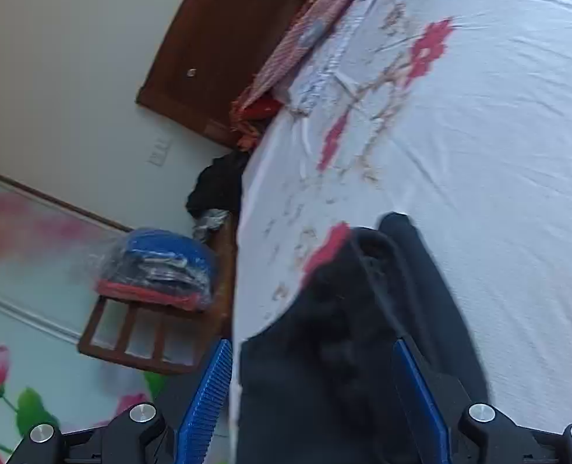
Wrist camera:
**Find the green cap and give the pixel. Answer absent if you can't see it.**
absent

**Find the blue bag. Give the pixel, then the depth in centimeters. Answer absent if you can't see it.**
x=162, y=274, 128 cm

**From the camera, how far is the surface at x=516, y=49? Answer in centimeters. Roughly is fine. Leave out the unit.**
24

